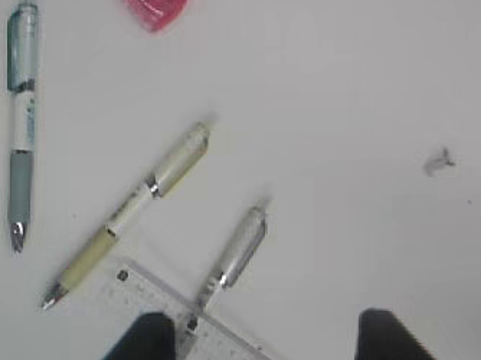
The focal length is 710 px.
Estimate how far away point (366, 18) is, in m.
0.469
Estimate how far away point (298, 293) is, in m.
0.436
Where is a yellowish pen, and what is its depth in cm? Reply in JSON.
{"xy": [190, 149], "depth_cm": 41.8}
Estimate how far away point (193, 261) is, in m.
0.420
